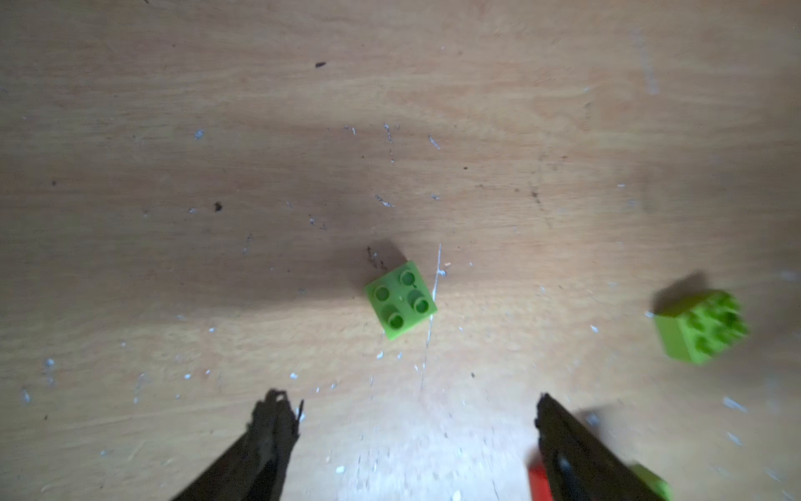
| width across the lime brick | 0.031 m. |
